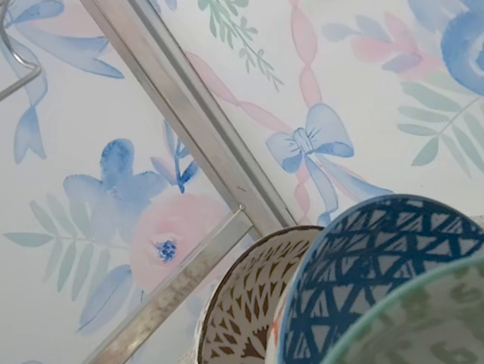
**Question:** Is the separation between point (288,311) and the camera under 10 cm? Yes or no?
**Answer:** no

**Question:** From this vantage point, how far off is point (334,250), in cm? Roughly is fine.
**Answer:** Roughly 17 cm from the viewpoint.

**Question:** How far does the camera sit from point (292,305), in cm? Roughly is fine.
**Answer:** 16 cm, roughly.

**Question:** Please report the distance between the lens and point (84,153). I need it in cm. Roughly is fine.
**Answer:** The camera is 60 cm from point (84,153).

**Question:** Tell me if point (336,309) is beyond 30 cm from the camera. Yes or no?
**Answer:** no

